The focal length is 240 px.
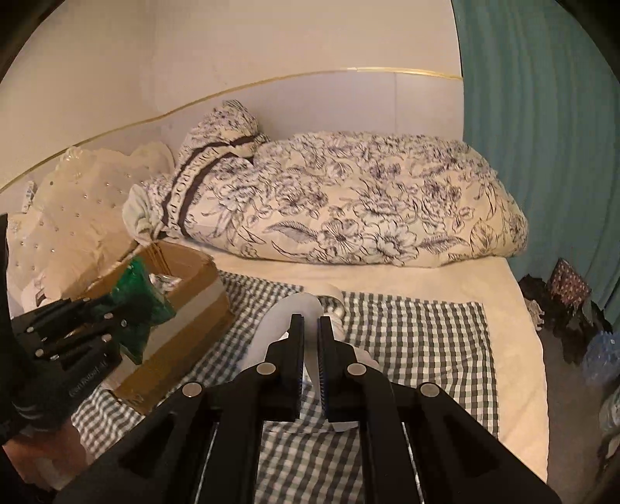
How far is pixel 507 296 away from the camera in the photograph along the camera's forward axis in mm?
393

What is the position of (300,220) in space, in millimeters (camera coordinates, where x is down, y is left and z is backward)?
(-93, 23, -556)

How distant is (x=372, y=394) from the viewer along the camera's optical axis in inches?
2.62

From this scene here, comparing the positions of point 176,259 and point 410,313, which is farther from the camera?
point 176,259

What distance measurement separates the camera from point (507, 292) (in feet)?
1.319

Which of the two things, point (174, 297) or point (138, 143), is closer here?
point (174, 297)

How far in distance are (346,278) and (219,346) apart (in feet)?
0.999

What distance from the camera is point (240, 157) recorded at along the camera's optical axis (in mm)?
704

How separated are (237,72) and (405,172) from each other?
120.1 cm

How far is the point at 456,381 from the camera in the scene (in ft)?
0.883

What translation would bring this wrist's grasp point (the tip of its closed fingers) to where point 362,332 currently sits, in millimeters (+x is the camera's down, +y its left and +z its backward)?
(87, -90, -266)

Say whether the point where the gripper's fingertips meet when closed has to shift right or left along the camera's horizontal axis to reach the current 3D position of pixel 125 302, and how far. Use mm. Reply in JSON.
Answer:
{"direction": "left", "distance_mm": 137}

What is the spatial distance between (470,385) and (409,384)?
9.9cm

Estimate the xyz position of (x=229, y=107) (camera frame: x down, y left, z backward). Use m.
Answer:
(-0.728, 0.383, -0.928)

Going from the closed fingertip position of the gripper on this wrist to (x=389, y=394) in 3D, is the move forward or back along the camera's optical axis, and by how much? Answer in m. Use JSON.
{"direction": "back", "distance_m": 0.063}

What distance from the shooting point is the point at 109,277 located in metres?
0.370

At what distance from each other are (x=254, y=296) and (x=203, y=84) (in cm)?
151.7

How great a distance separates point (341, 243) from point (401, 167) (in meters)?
0.319

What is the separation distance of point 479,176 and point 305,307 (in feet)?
2.205

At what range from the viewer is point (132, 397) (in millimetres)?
236

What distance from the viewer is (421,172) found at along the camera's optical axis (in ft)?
1.838

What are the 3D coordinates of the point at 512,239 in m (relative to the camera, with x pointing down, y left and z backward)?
(-0.055, -0.540, -0.465)

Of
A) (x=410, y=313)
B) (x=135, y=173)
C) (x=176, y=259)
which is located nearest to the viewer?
(x=410, y=313)

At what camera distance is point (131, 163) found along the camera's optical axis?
1.226m

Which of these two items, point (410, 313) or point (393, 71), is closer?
point (410, 313)

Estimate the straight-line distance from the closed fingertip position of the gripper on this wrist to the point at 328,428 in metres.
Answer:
0.227

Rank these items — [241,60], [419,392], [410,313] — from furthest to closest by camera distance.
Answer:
[241,60] > [410,313] > [419,392]
